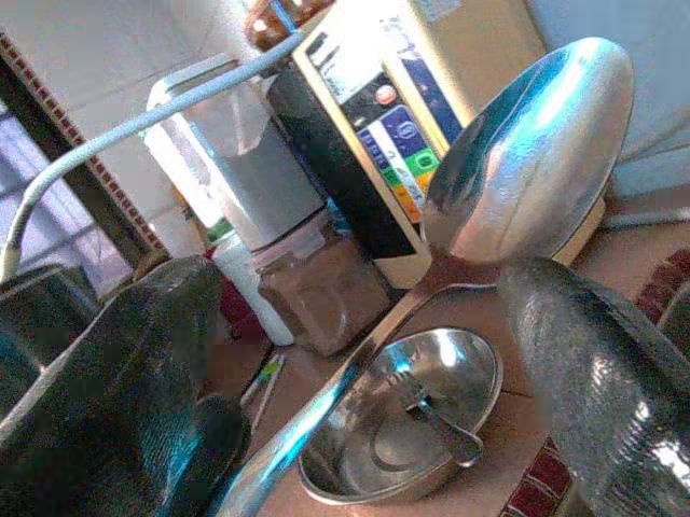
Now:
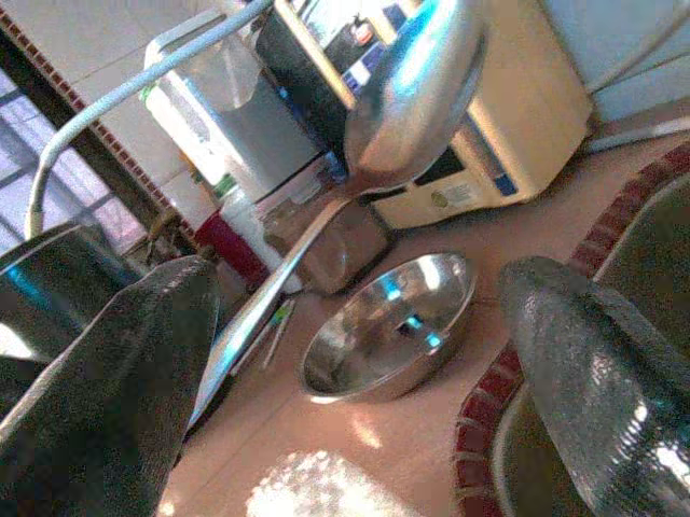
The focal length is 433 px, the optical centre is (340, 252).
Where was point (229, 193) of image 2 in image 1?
[223, 237]
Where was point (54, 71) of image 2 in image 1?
[49, 97]
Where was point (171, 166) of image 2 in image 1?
[163, 200]
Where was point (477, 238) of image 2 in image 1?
[490, 311]
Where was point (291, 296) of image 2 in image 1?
[281, 350]
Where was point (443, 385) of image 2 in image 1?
[468, 492]
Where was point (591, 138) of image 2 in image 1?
[609, 214]
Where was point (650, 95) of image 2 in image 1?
[671, 176]
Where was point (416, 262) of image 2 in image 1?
[429, 333]
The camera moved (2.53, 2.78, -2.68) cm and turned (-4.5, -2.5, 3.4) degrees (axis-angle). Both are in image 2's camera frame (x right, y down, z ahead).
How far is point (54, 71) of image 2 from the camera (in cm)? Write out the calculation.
Same point in image 1: (49, 97)
Lens distortion: small
With the camera's turn undone = (49, 97) rotated by (4.5, 2.5, -3.4) degrees = (58, 80)
Disparity in y = 80 - 71 = 9 px, too small to triangulate
Depth by eye: about 75.8 cm
